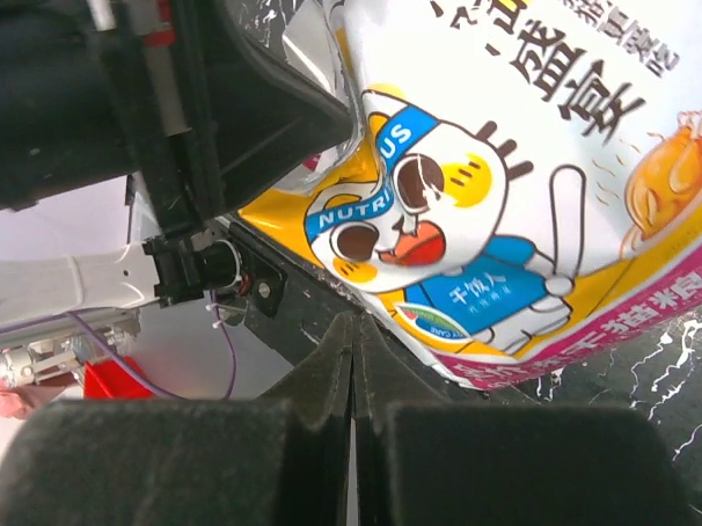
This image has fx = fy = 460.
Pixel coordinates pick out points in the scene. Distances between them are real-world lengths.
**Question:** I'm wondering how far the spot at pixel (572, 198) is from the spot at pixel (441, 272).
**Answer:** 0.063 m.

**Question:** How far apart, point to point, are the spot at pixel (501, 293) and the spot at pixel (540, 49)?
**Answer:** 0.103 m.

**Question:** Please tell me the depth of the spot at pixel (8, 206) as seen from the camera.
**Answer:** 0.135 m.

